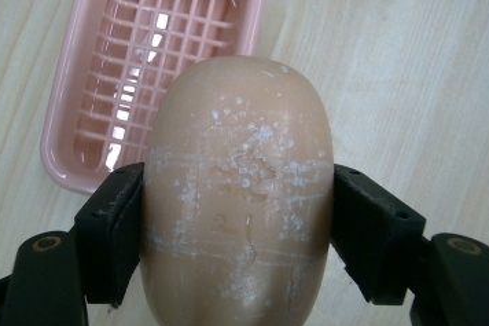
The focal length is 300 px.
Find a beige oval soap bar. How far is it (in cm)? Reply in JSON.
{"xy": [238, 197], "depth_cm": 7.3}
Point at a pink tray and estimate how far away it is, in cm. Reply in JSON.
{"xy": [135, 40], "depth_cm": 15.4}
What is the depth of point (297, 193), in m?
0.075
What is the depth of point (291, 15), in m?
0.161
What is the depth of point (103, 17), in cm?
14.5
